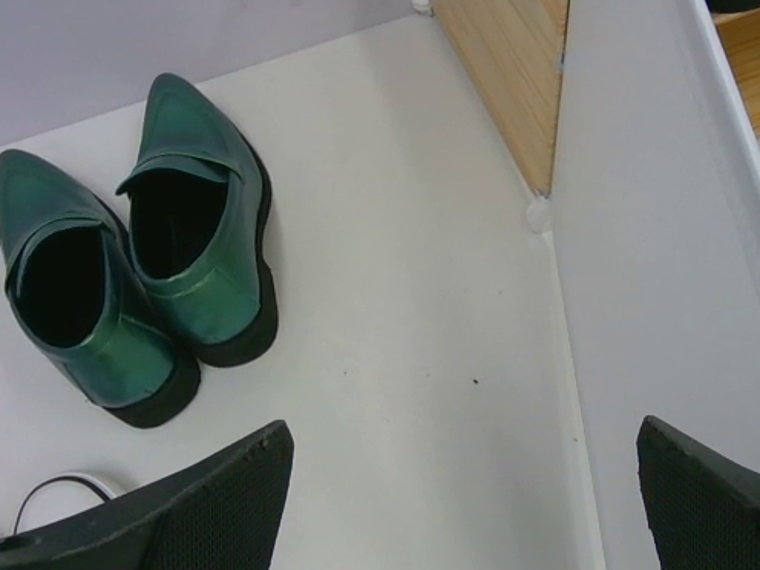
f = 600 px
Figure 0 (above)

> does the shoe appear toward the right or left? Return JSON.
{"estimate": "left"}
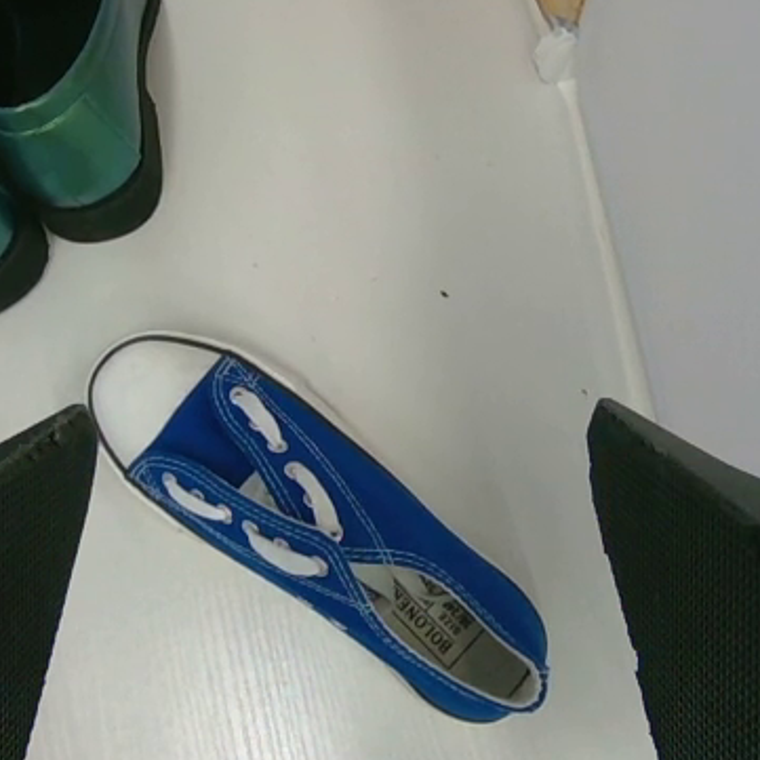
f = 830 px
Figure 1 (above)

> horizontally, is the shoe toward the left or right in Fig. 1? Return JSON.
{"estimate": "left"}
